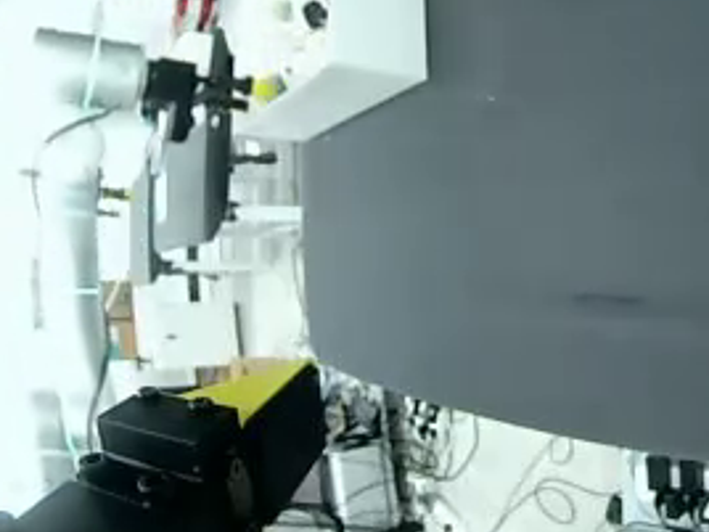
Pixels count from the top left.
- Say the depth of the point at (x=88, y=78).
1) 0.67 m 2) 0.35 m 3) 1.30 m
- 1
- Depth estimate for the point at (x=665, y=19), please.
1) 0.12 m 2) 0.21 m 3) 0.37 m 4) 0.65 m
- 3
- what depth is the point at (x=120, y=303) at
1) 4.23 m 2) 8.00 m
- 1
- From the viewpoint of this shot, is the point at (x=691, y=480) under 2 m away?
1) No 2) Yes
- 2
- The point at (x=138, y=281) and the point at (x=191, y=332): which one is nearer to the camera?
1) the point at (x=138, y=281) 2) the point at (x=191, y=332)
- 1
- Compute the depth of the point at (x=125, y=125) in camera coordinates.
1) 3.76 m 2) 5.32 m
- 1
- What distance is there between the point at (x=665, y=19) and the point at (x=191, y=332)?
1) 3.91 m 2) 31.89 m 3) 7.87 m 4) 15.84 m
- 1
